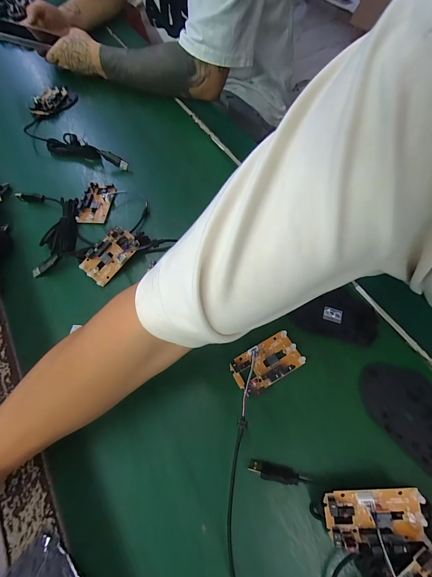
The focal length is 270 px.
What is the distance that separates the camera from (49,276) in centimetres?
37.6

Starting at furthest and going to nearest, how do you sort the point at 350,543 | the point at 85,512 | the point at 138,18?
the point at 138,18 > the point at 85,512 > the point at 350,543

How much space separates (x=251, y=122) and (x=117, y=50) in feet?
1.154

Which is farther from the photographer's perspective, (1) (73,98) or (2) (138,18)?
(2) (138,18)

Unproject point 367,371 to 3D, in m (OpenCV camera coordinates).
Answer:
(0.170, 0.093, 0.301)

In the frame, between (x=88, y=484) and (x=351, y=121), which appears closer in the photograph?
(x=351, y=121)

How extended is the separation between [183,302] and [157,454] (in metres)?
0.200

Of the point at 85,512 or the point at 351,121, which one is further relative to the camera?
the point at 85,512

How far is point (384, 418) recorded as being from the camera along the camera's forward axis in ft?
0.912

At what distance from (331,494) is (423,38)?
0.304 meters

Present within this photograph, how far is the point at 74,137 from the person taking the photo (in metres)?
0.504

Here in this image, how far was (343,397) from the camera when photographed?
29.1cm

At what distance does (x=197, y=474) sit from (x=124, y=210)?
0.369 m

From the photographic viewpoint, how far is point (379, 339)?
31.4 centimetres

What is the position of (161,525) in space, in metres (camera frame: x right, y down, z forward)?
(-0.050, 0.219, 0.247)

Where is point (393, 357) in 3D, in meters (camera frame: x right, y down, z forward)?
(0.204, 0.079, 0.307)

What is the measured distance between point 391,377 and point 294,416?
117 mm

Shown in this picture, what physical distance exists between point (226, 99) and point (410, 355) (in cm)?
70.9

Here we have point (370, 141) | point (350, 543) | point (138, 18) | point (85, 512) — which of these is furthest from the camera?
point (138, 18)

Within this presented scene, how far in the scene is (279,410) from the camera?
0.972 ft

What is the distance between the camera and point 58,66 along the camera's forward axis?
23.70 inches

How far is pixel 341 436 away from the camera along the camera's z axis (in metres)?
0.277

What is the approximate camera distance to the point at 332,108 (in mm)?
115
